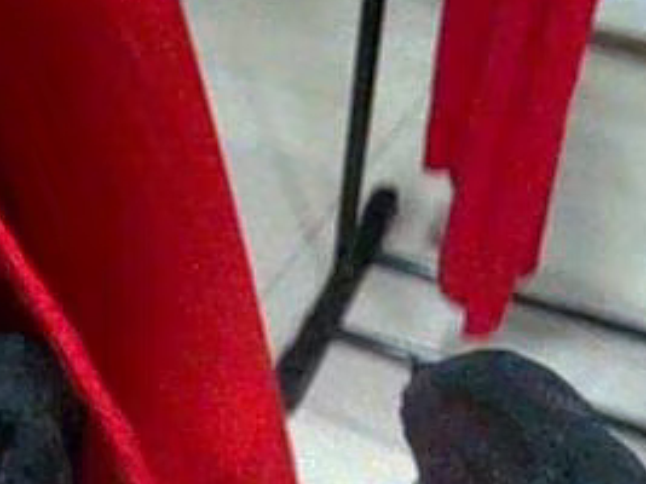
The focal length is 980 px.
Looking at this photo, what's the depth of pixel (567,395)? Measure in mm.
Roughly 89 millimeters from the viewpoint.
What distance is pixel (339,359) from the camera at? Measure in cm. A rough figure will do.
I'd say 105 centimeters.
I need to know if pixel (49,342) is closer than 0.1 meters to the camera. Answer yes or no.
yes
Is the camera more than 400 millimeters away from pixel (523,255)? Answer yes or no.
yes
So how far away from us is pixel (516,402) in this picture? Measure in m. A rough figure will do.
0.09 meters or so.
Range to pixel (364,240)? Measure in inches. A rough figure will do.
About 47 inches.
